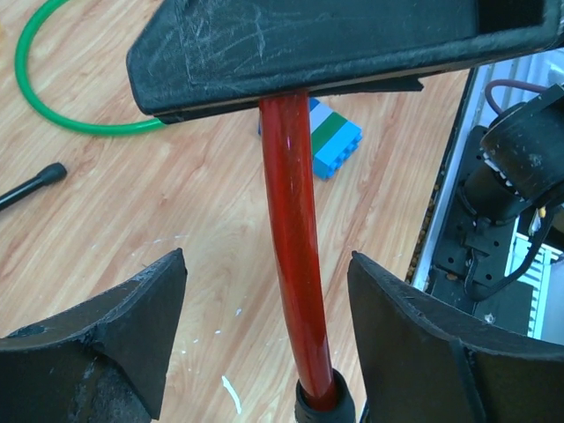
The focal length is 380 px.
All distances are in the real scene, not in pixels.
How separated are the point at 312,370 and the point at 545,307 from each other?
0.374m

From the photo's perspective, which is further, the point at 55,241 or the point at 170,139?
the point at 170,139

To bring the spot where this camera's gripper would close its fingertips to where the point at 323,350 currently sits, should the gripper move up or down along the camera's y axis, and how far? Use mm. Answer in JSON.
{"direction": "down", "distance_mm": 24}

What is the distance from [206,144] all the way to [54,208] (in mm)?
175

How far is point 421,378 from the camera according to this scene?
0.080 metres

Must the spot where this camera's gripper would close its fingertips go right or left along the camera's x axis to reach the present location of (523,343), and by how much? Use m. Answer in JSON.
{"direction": "right", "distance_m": 0.051}

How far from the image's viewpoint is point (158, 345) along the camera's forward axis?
111 millimetres

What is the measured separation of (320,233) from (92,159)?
0.263 m

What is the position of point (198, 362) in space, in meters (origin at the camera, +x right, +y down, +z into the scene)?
(-0.075, 0.136, 0.338)

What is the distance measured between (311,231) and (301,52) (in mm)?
44

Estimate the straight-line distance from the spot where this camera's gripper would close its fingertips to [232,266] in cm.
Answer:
23.6

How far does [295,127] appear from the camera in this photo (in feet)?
0.288

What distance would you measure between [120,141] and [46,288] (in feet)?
0.576

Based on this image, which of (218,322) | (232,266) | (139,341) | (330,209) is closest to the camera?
(139,341)

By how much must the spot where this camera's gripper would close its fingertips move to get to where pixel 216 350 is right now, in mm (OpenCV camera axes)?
(-54, 107, 194)

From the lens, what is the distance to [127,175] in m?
0.410

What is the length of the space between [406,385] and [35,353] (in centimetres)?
7.5

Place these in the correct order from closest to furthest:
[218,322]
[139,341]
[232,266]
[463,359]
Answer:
[463,359]
[139,341]
[218,322]
[232,266]

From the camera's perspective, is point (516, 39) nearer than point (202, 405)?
Yes

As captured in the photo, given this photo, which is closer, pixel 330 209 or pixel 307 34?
pixel 307 34

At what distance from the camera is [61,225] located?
1.246 ft

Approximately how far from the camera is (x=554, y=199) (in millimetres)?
322

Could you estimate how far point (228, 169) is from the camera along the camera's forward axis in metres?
0.425

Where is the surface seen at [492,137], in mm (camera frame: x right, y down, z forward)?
(181, -64, 333)

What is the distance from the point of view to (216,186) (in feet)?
1.360

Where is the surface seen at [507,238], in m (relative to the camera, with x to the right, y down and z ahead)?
(0.240, 0.029, 0.411)

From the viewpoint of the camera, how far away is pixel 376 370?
0.361ft
